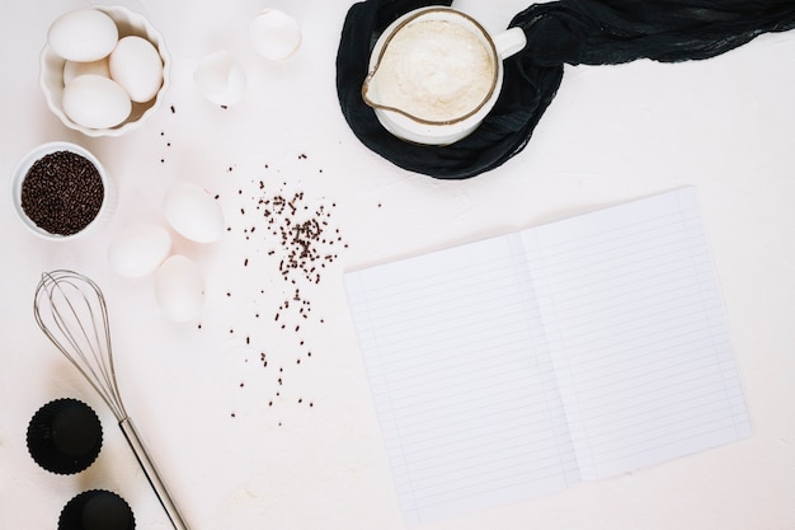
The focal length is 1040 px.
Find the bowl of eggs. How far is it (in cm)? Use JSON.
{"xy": [103, 70], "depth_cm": 82.2}
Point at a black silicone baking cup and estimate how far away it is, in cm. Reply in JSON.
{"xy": [65, 436], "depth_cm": 84.2}
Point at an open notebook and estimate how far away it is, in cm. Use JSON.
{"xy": [547, 356], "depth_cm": 89.0}
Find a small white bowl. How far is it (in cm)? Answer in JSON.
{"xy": [123, 31], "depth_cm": 83.6}
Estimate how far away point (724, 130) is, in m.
0.90
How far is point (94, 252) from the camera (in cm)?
87.5
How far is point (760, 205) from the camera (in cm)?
90.3
